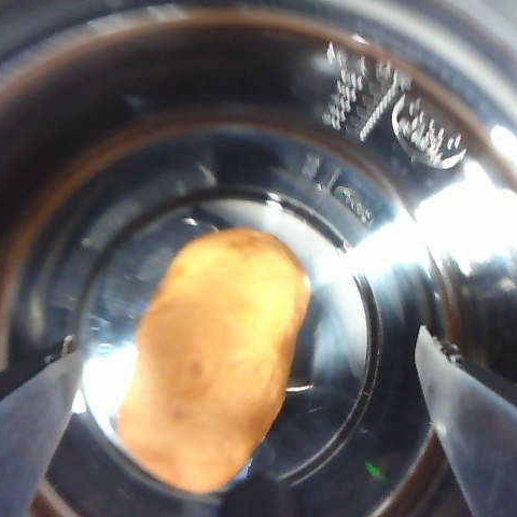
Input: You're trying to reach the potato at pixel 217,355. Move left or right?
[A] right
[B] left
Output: [B]
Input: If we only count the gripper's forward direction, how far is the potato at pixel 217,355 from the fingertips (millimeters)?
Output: 19 millimeters.
